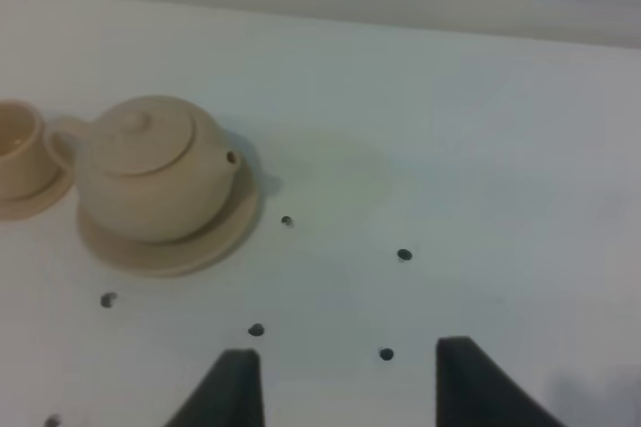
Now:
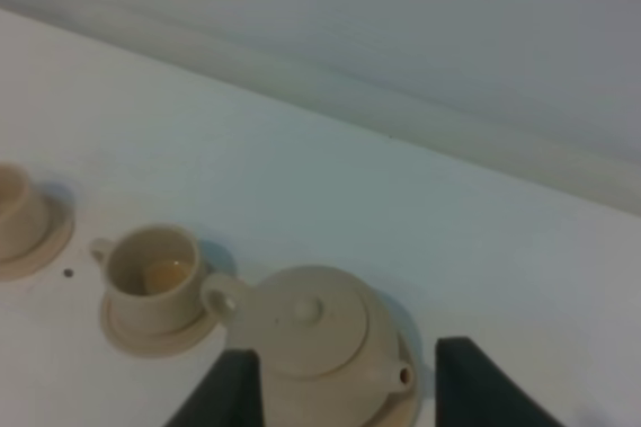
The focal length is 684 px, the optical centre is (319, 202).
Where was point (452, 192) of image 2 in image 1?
[273, 43]
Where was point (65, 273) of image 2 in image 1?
out of view
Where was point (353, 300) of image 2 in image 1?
[178, 112]
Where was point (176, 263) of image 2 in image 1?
[23, 135]
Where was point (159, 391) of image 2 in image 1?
[26, 242]
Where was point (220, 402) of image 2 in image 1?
on the gripper
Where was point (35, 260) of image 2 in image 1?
out of view
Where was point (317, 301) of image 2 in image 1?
[144, 115]
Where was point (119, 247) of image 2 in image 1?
out of view
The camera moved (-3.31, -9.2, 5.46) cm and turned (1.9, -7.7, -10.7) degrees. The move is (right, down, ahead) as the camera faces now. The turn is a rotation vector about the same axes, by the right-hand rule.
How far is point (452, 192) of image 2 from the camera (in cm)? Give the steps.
In image 1: (273, 43)
Lens distortion: small
Corrected for the turn = (273, 43) rotated by (-1.9, 7.7, 10.7) degrees = (393, 69)
Disparity in y = 69 - 192 = -123 px
Pixels from centre = 69 - 202 = -133 px
Depth = (focal length · move down - pixels from centre · move ahead) / disparity = (684 · (-9.2) - (-133) · 5.46) / (-123) = (-6292.8 - (-726.18)) / (-123) = -5566.62 / (-123) = 45.3 cm
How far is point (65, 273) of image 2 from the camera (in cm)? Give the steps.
In image 1: out of view, so can't triangulate
Estimated depth ≈ 43.0 cm
